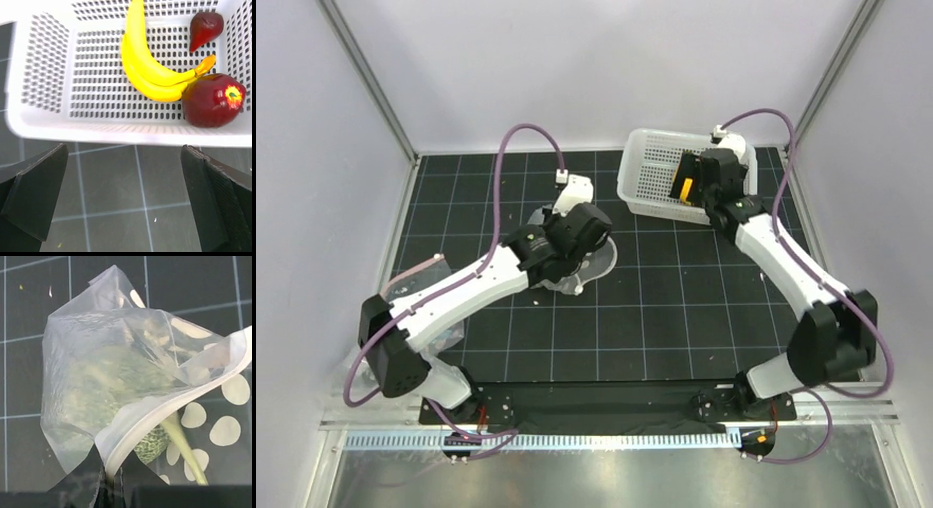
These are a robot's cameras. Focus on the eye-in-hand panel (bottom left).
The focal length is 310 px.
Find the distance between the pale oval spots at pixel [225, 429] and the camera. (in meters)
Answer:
0.342 m from the camera.
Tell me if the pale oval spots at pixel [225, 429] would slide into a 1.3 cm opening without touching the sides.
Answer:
nope
